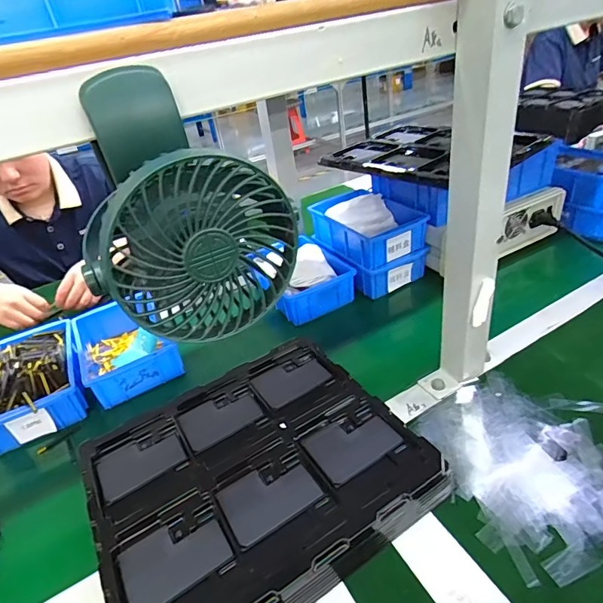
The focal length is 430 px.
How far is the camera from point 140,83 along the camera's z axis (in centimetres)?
26.9

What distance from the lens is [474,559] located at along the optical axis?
393 mm

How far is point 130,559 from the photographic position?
1.273 feet

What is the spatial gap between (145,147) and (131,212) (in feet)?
0.23

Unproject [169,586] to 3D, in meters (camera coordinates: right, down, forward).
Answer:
(-0.114, 0.246, 0.368)

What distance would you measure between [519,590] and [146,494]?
0.36 meters

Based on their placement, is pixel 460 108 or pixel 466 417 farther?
pixel 466 417

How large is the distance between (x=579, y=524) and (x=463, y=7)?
1.587 ft

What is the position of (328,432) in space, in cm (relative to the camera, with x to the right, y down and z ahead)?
(3.0, 14.8, 48.3)

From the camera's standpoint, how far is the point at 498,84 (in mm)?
368

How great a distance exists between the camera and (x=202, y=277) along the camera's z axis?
24.1 cm

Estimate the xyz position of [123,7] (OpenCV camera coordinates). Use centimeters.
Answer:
(-11.0, -18.2, 26.5)

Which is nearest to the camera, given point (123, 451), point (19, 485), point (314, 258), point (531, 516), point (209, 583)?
point (209, 583)

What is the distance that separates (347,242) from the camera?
2.516 feet

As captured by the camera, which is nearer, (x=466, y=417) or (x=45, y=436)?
(x=466, y=417)

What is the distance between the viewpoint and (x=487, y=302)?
1.618 ft

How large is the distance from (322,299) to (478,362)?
0.27m

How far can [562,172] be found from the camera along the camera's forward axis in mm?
879

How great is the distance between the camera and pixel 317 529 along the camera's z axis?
1.281ft

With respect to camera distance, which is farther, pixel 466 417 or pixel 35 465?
pixel 35 465

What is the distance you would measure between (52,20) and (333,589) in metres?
0.48

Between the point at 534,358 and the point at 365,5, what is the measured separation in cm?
51.1

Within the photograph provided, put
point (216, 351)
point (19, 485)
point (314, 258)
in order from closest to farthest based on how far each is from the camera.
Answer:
1. point (19, 485)
2. point (216, 351)
3. point (314, 258)
